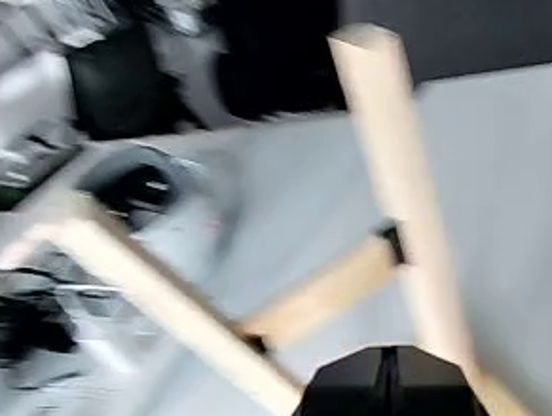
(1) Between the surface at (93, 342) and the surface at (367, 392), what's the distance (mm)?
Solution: Around 528 millimetres
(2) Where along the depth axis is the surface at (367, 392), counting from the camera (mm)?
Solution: Around 73 millimetres
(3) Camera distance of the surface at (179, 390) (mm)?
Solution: Around 500 millimetres
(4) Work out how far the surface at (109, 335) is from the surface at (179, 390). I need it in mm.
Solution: Around 96 millimetres
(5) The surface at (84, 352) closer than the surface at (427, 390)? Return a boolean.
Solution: False
